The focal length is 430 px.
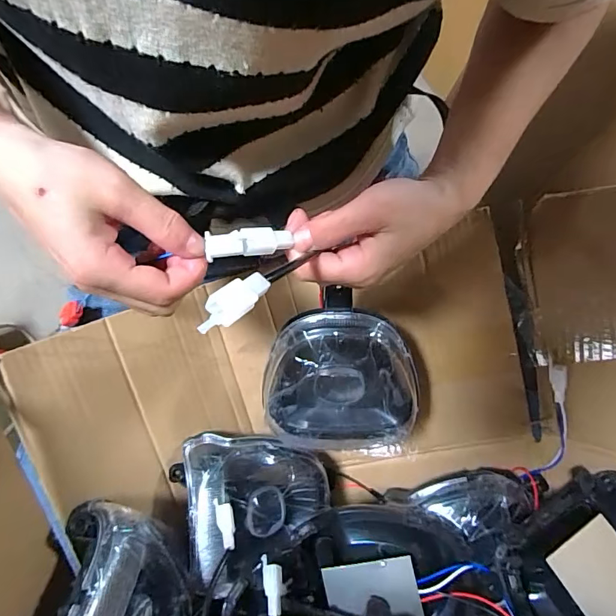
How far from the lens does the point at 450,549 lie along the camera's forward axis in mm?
352

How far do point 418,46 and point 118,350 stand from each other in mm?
314

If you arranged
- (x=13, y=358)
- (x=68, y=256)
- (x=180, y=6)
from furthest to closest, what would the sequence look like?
(x=13, y=358), (x=68, y=256), (x=180, y=6)

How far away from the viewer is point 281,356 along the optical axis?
32.7 cm

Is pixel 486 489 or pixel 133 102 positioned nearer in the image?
pixel 133 102

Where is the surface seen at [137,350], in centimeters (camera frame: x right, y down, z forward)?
(-14.2, 3.5, 35.5)

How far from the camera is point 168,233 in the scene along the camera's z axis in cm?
21.0

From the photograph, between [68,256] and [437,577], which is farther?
[437,577]

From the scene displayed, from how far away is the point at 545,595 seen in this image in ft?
1.05

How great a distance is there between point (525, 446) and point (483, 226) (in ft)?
0.68

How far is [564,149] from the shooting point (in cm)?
41.7

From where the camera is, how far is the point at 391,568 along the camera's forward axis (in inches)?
12.79

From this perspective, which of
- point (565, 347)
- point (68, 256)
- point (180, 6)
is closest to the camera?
point (180, 6)

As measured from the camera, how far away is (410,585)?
32.2 centimetres

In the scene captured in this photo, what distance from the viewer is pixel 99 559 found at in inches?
10.92

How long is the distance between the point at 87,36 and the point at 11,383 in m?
0.24

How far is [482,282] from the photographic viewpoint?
363 mm

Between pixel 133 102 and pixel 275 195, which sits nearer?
pixel 133 102

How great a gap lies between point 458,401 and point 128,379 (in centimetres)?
29.3

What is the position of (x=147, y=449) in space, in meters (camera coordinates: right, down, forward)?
(-0.135, 0.119, 0.360)

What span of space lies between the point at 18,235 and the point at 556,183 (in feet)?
2.91

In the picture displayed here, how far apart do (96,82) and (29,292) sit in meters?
0.71

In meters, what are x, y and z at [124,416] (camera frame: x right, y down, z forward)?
(-0.151, 0.089, 0.350)
